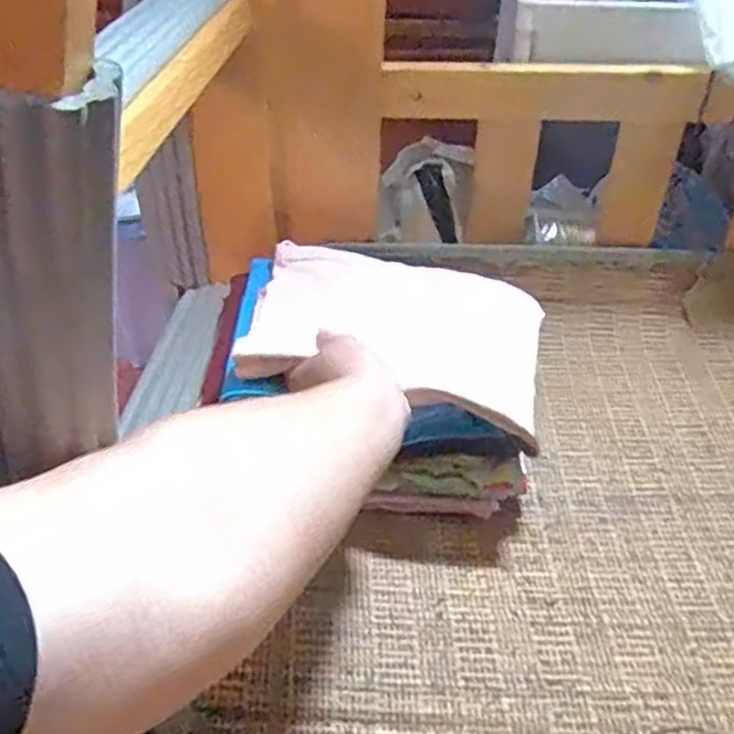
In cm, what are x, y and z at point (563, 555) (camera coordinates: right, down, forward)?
(15.1, 14.5, 56.3)

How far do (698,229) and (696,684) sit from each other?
44.6cm

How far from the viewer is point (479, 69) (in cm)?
64.7

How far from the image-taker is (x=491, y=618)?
1.701ft

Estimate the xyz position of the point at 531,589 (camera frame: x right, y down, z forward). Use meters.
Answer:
(0.121, 0.164, 0.539)

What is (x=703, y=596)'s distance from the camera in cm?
53.5

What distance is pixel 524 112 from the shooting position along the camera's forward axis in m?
0.678

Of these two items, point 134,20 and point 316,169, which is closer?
point 134,20

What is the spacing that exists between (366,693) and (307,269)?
34.8 centimetres

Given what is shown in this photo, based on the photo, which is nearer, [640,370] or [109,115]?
[109,115]

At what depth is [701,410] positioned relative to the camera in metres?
0.682

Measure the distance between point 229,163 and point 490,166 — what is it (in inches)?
9.84

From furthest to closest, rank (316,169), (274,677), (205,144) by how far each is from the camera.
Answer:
1. (316,169)
2. (205,144)
3. (274,677)

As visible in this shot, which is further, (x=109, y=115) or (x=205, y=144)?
(x=205, y=144)

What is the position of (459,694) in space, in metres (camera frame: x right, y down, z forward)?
(0.060, 0.212, 0.473)

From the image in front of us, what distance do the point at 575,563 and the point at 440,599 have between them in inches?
4.42

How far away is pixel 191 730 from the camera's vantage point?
43.0cm

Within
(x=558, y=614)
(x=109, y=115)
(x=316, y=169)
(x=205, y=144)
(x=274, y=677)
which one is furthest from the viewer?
(x=316, y=169)

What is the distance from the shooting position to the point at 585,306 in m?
0.755

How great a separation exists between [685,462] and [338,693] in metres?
0.361

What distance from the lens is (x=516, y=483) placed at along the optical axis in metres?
0.568

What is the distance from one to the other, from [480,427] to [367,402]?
140 mm

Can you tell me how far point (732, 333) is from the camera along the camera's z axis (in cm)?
75.6
